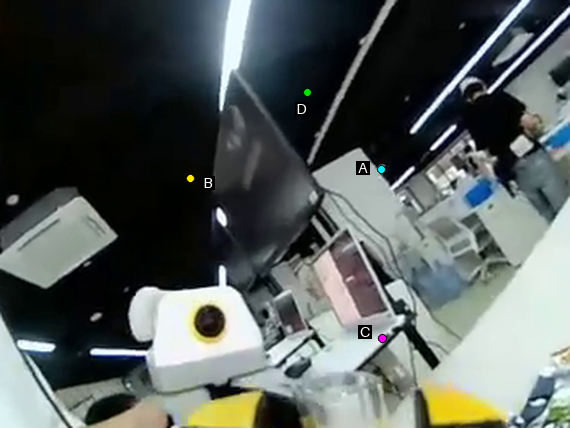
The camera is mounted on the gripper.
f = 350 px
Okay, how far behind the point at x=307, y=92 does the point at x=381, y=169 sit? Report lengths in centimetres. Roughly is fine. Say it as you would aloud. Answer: One hundred ninety-eight centimetres.
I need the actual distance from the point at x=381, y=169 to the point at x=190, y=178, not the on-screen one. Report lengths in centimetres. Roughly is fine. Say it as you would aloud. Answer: Three hundred twenty-two centimetres.
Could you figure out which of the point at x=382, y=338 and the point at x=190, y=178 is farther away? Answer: The point at x=190, y=178.
